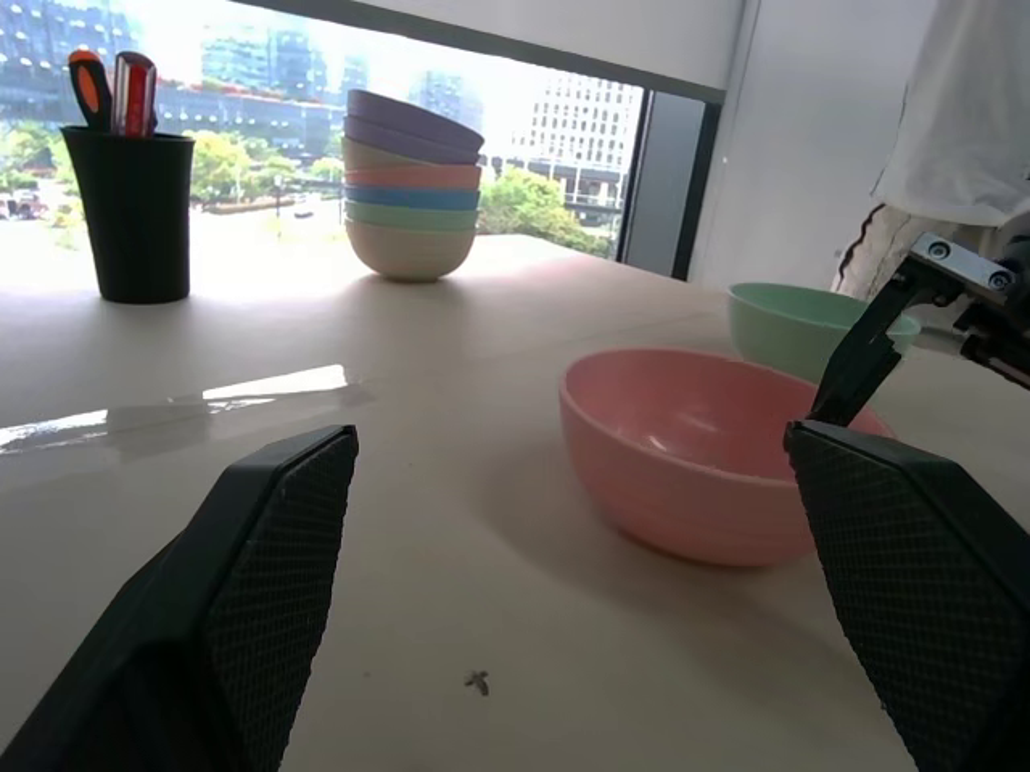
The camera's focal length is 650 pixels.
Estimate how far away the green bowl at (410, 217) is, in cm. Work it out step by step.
Physical size ≈ 11.5 cm
Opposite edges: (347, 213), (476, 222)
Size in pixels = √((476 − 347)² + (222 − 213)²) = 129 px
Distance from the camera = focal length × physical size / size in pixels = 650 × 11.5 / 129 = 57.9 cm
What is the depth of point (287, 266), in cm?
61.0
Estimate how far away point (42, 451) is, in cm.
26.4
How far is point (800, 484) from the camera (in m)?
0.100
